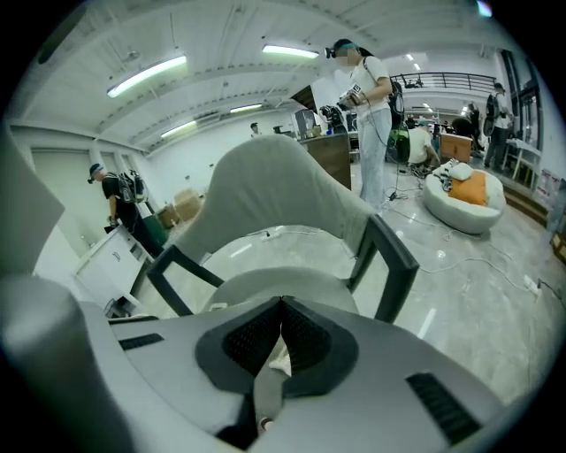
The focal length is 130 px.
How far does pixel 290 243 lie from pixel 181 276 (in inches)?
48.42

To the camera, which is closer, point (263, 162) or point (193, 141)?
point (263, 162)

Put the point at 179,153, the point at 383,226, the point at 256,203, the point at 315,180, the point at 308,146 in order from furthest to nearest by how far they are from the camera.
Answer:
the point at 179,153, the point at 308,146, the point at 256,203, the point at 315,180, the point at 383,226

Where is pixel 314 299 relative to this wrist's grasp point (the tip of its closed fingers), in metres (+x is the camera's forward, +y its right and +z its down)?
(0.193, 0.082, 0.111)

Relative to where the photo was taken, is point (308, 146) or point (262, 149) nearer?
point (262, 149)

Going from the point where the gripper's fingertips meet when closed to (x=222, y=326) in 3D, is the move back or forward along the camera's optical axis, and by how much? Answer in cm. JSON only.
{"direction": "back", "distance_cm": 4.8}

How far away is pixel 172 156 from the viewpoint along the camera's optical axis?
391.6 centimetres

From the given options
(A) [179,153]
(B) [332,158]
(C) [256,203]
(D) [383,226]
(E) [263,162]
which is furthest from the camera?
(A) [179,153]

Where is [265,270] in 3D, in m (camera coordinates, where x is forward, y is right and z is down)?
(0.433, -0.058, 0.128)

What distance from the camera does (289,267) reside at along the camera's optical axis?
42.3 cm

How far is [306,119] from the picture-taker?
4369mm

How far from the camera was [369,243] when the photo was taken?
0.642ft

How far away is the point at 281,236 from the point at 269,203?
93.3 cm

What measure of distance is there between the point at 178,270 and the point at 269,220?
62.57 inches

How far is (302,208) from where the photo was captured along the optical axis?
0.36m

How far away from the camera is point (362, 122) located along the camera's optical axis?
910mm

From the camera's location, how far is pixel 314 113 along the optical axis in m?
4.33

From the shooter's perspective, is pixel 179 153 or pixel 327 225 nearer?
pixel 327 225

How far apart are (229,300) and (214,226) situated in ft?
0.75

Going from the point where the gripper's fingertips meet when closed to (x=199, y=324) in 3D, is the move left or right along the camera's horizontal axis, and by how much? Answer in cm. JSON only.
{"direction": "left", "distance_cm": 3.7}

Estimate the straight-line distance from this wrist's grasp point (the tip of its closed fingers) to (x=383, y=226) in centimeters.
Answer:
16.5

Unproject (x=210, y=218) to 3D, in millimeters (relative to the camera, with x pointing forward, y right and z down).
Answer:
(385, -228, -42)

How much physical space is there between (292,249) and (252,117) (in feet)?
20.25

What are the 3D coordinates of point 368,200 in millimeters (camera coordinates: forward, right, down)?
(1292, 922, -340)

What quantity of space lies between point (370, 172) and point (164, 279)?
1.62m

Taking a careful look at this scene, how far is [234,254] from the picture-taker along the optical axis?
128.5 centimetres

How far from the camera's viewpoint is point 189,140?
3.95 metres
